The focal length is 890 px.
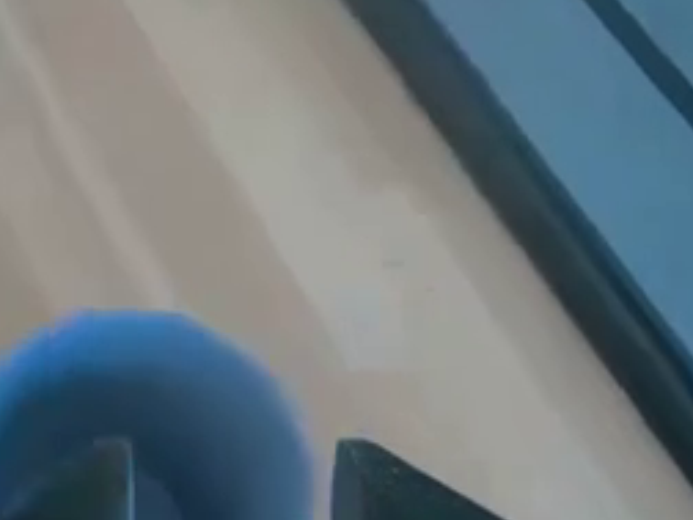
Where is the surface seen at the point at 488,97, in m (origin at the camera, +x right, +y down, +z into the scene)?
(0.056, -0.068, 0.408)

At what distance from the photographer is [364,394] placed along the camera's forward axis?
1.107 feet

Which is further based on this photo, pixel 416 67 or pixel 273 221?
pixel 416 67

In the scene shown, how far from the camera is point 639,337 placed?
38.3 centimetres

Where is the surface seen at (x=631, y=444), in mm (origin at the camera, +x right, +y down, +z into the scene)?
(106, 72, 370)

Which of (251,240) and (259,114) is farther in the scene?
(259,114)

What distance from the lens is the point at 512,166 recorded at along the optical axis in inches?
15.64

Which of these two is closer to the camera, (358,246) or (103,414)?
(103,414)

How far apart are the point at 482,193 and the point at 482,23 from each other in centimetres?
145.6

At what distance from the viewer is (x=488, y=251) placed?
38.9cm

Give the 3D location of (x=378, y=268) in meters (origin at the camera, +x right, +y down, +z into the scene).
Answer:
(0.010, 0.004, 0.366)

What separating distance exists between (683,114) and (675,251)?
0.316 metres

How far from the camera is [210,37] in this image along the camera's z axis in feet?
1.284

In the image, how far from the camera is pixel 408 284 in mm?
368

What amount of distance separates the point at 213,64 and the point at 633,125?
1526 millimetres

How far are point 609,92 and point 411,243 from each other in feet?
5.038

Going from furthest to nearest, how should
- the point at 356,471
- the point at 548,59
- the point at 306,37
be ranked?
1. the point at 548,59
2. the point at 306,37
3. the point at 356,471

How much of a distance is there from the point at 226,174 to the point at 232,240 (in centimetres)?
3.0

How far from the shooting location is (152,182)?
0.347 metres

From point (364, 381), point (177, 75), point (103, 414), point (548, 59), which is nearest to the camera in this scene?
point (103, 414)

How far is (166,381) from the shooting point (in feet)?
0.767

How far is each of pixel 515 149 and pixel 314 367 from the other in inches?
5.26

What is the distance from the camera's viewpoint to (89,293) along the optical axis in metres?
0.316
